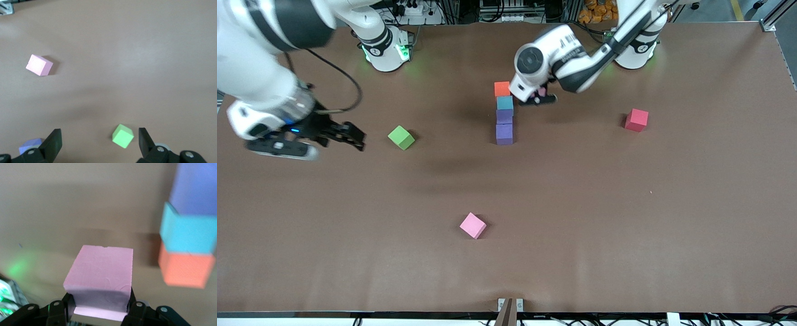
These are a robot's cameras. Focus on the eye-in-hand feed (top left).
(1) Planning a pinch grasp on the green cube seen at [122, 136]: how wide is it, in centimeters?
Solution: 7.8 centimeters
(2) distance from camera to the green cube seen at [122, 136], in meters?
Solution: 0.515 meters
